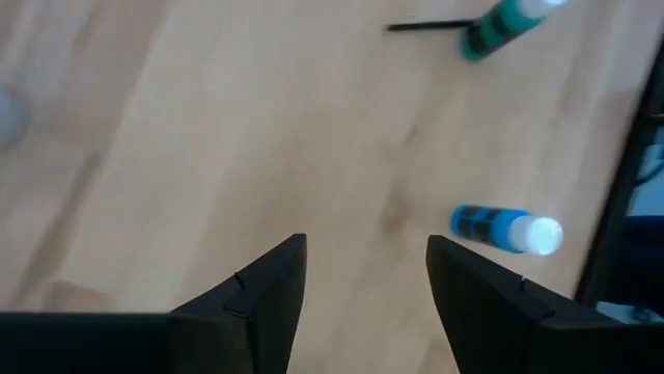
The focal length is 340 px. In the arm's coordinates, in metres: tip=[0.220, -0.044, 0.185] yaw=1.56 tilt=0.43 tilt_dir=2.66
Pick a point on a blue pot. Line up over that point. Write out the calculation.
Blue pot: pixel (508, 229)
Spot straight below the gripper: (303, 218)
Gap right in the picture ≈ 0.144 m
Gap up in the picture ≈ -0.006 m
Picture right, in the arm's axes = (cos(yaw), sin(yaw)) = (cos(1.56), sin(1.56)) = (0.011, 1.000)
Picture up, in the arm's axes = (-sin(yaw), cos(yaw)) = (-1.000, 0.011)
Move = gap right × picture right + gap up × picture up = 0.144 × (0.011, 1.000) + (-0.006) × (-1.000, 0.011) = (0.008, 0.144) m
Goal = tip + move = (0.220, -0.044) + (0.008, 0.144) = (0.228, 0.100) m
Length of the move = √(0.008² + 0.144²) = 0.144 m
Lined up to begin with (within 0.02 m)? 0.144 ≥ 0.02, so no
